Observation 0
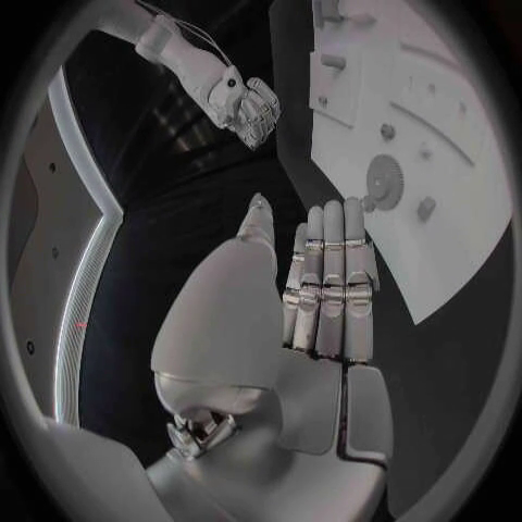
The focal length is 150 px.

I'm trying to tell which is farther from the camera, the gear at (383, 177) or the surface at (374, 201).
surface at (374, 201)
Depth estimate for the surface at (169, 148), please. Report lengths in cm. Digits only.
99.7
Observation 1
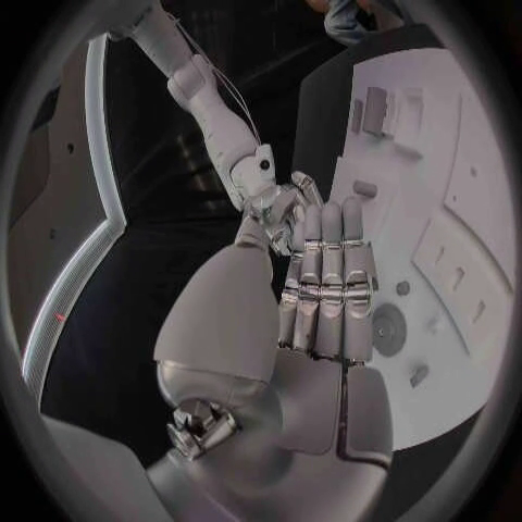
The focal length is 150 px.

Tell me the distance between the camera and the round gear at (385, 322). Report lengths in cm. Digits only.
15.5
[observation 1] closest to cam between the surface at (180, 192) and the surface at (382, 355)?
surface at (382, 355)
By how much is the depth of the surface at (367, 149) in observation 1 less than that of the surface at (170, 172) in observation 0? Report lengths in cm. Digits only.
99.8
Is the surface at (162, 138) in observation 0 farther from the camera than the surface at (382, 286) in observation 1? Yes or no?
Yes.
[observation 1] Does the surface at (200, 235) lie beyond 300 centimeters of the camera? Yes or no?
No.
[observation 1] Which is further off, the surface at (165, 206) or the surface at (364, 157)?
surface at (165, 206)
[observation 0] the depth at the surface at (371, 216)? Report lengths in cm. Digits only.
20.0
